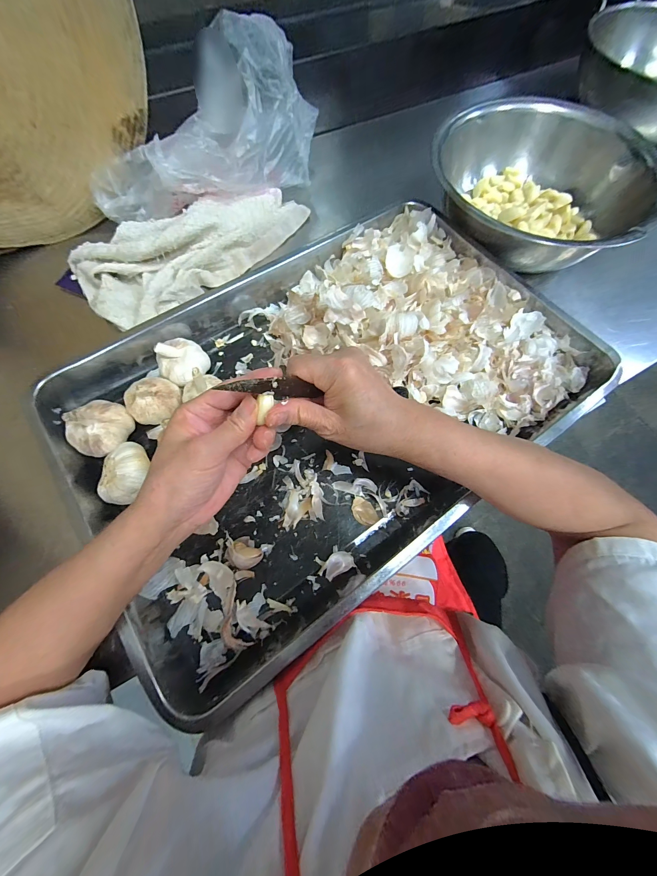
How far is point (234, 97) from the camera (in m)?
0.364
